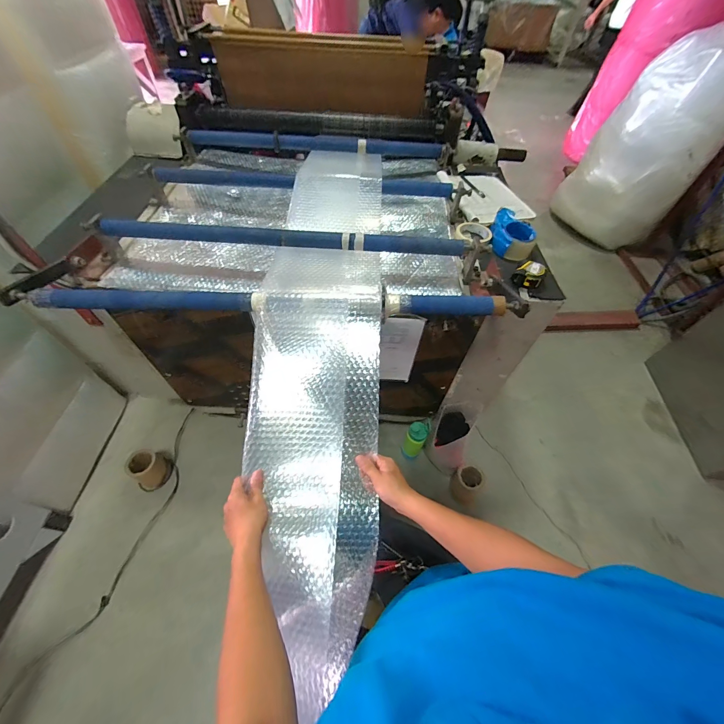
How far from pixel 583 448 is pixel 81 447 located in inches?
76.22

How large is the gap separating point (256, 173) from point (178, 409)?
38.35 inches

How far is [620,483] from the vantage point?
1.22m

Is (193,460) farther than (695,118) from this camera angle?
No

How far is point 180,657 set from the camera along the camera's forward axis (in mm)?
1016

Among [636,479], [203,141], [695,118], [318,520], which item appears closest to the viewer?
[318,520]

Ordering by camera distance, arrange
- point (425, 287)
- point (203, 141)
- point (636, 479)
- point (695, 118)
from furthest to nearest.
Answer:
point (695, 118)
point (636, 479)
point (203, 141)
point (425, 287)

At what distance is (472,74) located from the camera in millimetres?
1051

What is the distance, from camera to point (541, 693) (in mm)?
189

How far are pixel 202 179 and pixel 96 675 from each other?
5.164 feet

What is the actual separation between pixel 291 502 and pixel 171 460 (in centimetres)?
94.4

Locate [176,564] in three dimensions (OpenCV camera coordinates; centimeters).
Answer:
(-66.1, 72.2, 113.0)

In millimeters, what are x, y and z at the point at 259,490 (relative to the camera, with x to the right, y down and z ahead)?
(-172, 215, 530)

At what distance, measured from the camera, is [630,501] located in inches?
47.12

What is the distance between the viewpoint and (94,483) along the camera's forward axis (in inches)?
45.70

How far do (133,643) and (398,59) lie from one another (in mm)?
2069

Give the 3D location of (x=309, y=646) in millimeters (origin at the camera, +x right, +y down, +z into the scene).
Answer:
(-75, 405, 451)

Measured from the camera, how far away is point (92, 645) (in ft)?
3.10

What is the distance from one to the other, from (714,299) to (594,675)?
6.199 ft

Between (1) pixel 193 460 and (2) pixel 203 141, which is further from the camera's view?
(1) pixel 193 460

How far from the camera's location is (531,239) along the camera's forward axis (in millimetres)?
829

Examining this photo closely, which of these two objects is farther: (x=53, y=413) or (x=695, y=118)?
(x=695, y=118)

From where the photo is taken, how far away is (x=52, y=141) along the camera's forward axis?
3.024 ft
